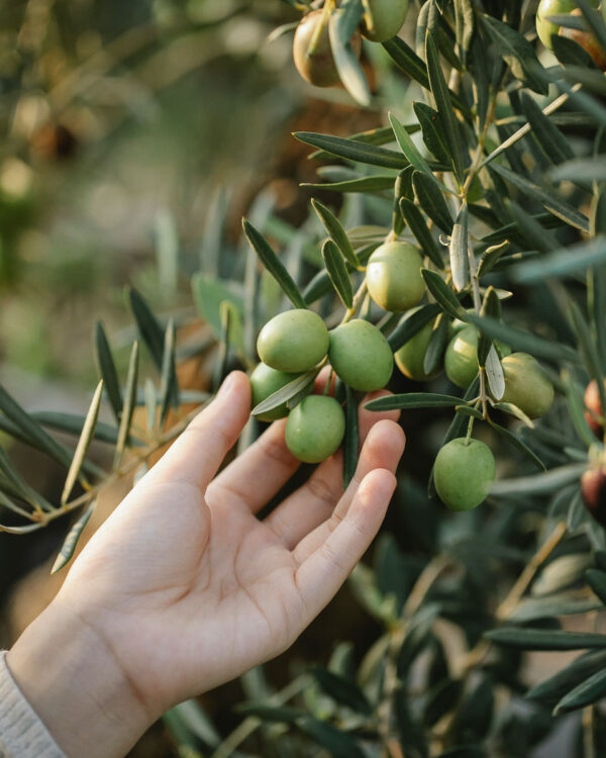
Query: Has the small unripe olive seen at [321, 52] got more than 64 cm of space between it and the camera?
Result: Nope.
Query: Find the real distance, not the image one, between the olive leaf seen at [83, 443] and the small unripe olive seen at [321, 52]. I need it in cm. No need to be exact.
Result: 16 cm.
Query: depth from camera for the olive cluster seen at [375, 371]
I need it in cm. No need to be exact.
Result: 33 cm.
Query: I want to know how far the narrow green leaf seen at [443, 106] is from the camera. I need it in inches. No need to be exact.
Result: 13 in.
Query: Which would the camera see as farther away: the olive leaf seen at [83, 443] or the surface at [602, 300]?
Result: The olive leaf seen at [83, 443].
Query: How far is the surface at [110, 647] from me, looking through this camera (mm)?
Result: 371 mm.
